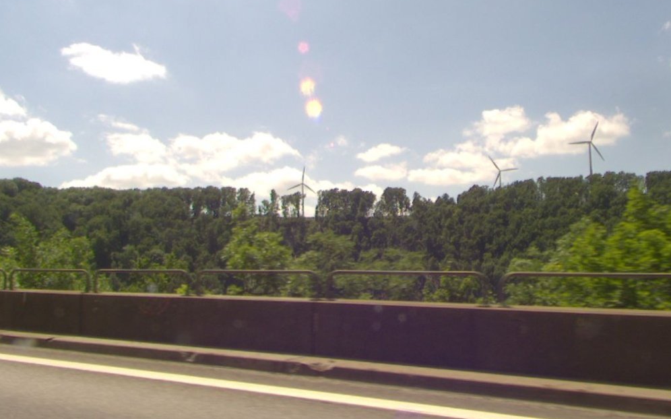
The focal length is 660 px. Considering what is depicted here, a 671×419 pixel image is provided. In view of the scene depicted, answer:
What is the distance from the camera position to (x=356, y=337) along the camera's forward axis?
27.9ft

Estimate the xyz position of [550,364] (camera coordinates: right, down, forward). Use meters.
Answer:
(2.34, 1.63, 7.08)

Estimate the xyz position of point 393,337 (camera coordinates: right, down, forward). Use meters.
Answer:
(0.73, 1.54, 8.19)

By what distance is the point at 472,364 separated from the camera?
7.61 meters

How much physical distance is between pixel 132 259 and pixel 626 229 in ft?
65.7

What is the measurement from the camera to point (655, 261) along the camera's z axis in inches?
443

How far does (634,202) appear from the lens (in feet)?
43.1

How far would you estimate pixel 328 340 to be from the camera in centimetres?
878

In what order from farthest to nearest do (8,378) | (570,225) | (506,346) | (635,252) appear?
(570,225)
(635,252)
(8,378)
(506,346)

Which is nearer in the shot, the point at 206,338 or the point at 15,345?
the point at 206,338

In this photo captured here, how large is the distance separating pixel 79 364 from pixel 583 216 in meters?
11.5

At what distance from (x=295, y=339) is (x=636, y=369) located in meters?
4.39

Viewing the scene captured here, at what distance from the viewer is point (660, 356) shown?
6.51 m

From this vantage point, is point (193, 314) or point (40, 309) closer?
point (193, 314)

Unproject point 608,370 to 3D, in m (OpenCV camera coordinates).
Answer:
(2.86, 1.61, 6.75)

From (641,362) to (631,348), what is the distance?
0.54 feet

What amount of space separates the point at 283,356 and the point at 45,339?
15.7 feet

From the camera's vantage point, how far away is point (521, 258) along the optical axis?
61.9 feet

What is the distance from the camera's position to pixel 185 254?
2899 centimetres

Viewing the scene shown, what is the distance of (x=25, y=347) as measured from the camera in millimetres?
11014

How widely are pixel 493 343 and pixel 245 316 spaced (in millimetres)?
3772

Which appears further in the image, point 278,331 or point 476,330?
point 278,331

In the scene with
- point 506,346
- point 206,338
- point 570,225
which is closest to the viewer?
point 506,346
